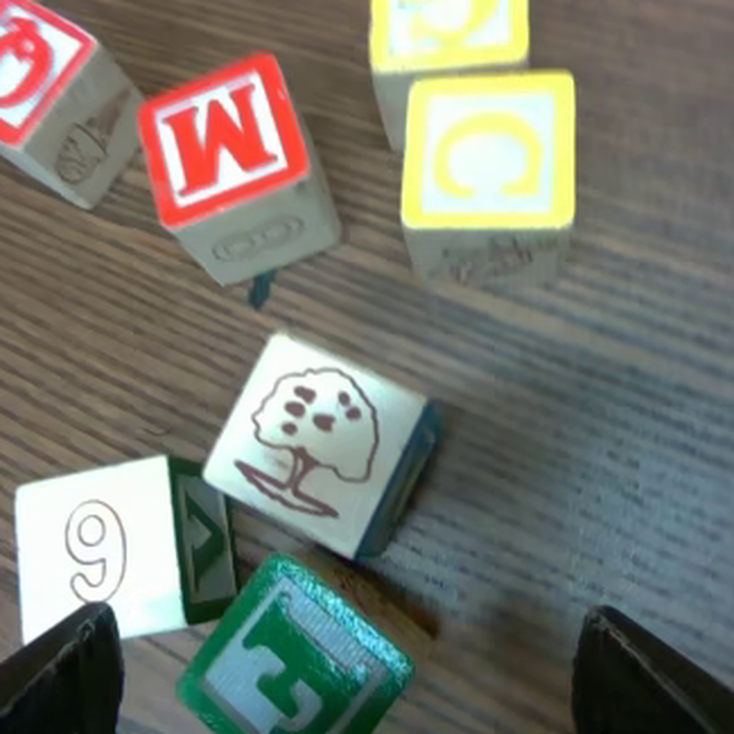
Please state how far the tree block at (333, 432) has to travel left/right, up/down and forward/back, in directions relative to the camera, to get to the wooden block at (120, 527). Answer: 0.037m left, 0.017m down, 0.004m forward
Is the wooden block at (120, 527) too wide for gripper fingers that max out at 0.07m? Answer: No
